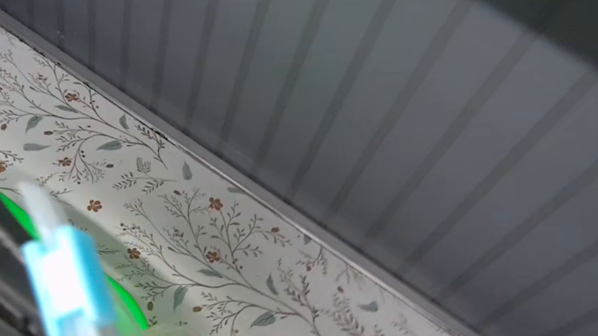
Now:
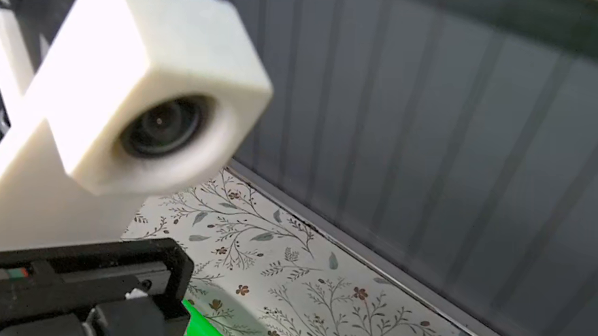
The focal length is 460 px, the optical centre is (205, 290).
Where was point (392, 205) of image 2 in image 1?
[241, 112]
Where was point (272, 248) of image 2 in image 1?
[122, 158]
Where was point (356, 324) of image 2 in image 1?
[214, 234]
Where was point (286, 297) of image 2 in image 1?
[142, 211]
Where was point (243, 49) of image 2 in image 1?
moved
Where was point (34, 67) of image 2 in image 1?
moved
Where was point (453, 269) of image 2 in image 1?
[297, 176]
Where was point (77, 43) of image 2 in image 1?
moved
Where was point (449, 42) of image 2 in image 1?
out of view
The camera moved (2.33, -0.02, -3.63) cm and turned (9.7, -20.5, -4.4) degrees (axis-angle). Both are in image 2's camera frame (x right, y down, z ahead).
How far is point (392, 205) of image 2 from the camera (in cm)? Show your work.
Match in image 1: (241, 112)
Lens distortion: small, but non-square pixels can throw off triangulation
Estimated depth ≈ 58.2 cm
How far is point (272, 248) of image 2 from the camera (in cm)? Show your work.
Match in image 1: (122, 158)
Lens distortion: small, but non-square pixels can throw off triangulation
Estimated depth ≈ 62.7 cm
